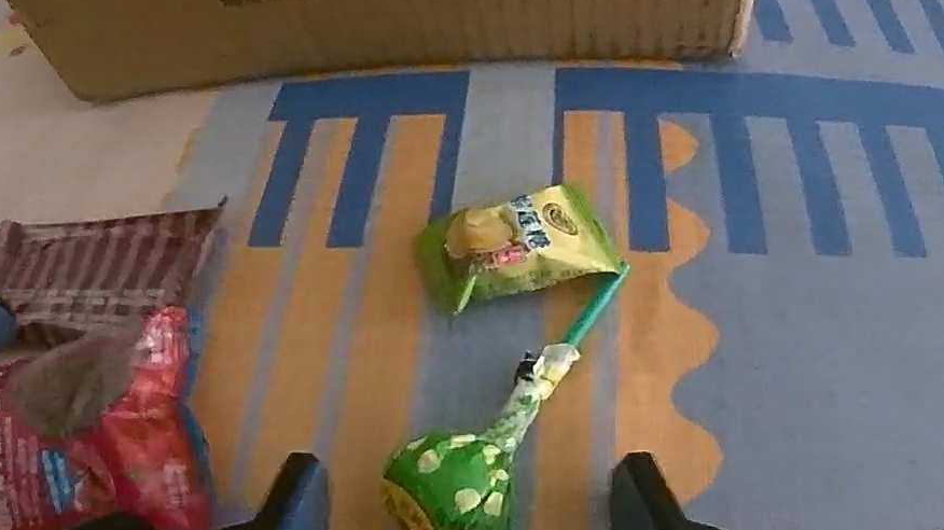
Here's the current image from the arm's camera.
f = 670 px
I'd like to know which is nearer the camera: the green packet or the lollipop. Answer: The lollipop
